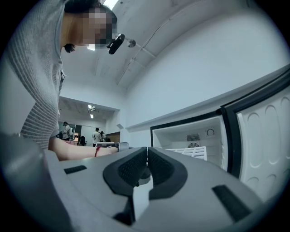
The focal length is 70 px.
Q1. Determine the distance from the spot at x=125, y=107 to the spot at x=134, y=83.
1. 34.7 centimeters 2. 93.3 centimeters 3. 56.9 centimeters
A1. 2. 93.3 centimeters

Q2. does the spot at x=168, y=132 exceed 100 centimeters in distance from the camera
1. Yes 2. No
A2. 2. No

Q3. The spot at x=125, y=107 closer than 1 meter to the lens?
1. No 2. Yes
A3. 1. No

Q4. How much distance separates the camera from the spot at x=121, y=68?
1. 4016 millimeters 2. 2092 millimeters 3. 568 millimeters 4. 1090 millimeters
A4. 2. 2092 millimeters

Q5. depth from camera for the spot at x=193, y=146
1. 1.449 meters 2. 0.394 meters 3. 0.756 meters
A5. 2. 0.394 meters

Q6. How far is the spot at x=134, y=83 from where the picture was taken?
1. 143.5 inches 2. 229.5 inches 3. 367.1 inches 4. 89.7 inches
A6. 4. 89.7 inches

